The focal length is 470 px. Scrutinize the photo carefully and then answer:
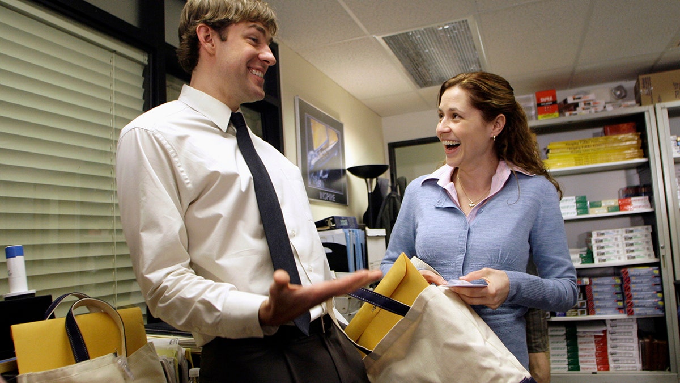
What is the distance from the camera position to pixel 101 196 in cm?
207

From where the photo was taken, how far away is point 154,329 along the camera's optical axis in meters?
1.79

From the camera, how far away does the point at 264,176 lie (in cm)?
103

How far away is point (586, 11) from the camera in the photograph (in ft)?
10.5

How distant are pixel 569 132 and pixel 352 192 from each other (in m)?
2.25

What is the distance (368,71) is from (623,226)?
281cm

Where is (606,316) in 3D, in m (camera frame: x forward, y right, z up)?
(3.95, 2.23, -1.04)

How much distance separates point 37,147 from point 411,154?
5.08 metres

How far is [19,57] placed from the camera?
177cm

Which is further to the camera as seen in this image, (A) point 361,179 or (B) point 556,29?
(A) point 361,179

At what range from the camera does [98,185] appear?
206 cm

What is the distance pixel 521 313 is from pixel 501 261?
0.17 meters

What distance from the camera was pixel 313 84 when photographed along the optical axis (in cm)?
394

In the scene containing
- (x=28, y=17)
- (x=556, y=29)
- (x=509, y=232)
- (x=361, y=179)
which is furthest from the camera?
(x=361, y=179)

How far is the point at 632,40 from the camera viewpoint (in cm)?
371

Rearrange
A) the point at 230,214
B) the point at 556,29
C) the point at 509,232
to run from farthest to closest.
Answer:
the point at 556,29, the point at 509,232, the point at 230,214

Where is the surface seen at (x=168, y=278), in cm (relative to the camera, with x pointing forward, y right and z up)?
(83, -30, -15)

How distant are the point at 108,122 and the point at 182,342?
3.80 ft

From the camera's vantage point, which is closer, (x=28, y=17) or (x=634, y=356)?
(x=28, y=17)

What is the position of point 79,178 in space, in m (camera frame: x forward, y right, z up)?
(1.97, -1.09, 0.05)

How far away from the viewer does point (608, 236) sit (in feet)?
13.4

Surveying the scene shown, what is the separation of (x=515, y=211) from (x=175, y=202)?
0.93 m

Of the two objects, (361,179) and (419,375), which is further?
(361,179)
